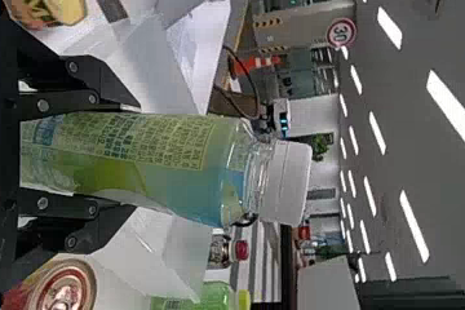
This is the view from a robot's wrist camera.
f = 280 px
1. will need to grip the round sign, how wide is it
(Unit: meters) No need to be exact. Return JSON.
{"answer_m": 0.4}
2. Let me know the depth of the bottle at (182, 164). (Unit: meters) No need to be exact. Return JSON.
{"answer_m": 0.1}
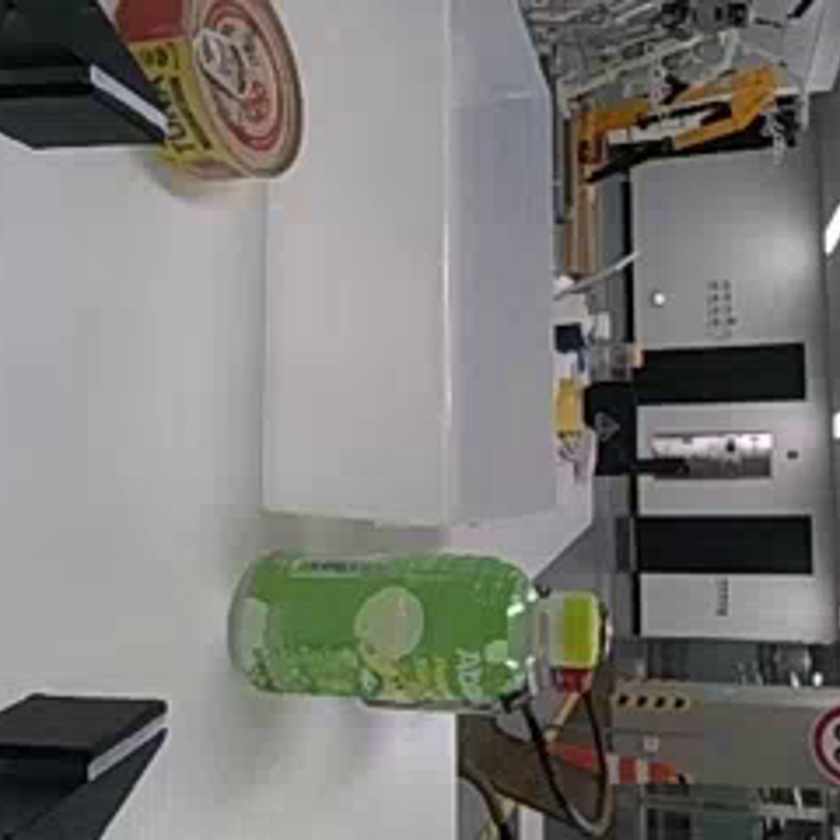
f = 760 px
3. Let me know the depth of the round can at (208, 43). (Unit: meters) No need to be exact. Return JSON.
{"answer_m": 0.3}
